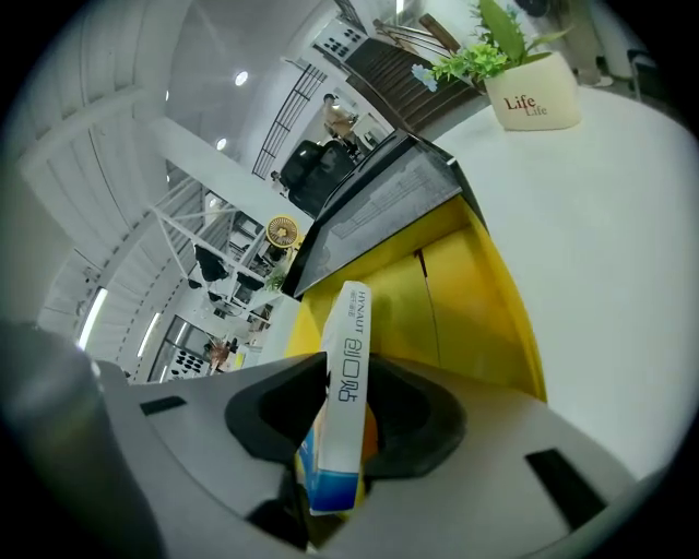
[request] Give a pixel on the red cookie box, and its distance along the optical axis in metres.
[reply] red cookie box not visible
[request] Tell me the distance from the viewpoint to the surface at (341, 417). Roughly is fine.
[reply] 0.07m
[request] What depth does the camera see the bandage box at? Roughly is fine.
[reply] 0.10m
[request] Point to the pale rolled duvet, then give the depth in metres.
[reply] not in this picture
